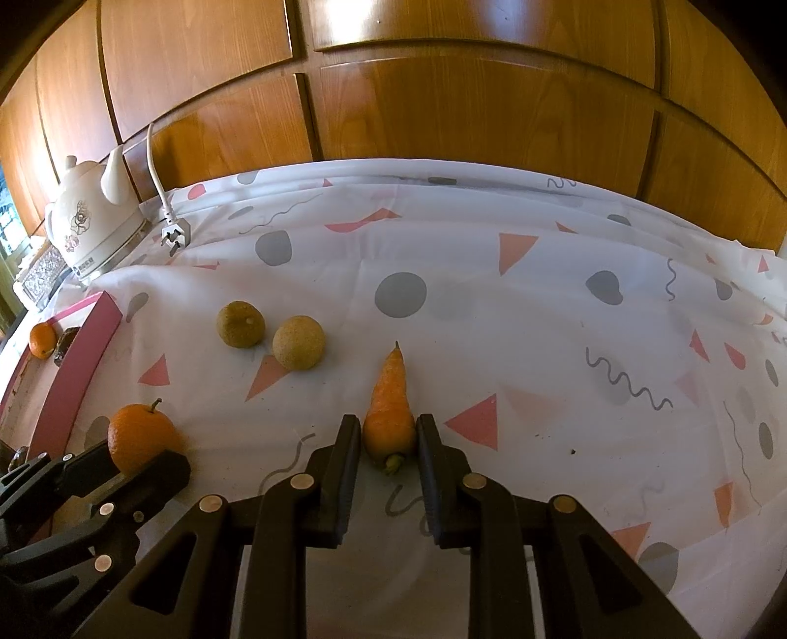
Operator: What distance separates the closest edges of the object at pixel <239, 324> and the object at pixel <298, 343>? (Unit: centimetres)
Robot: 1.7
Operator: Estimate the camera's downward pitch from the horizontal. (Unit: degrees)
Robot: 48
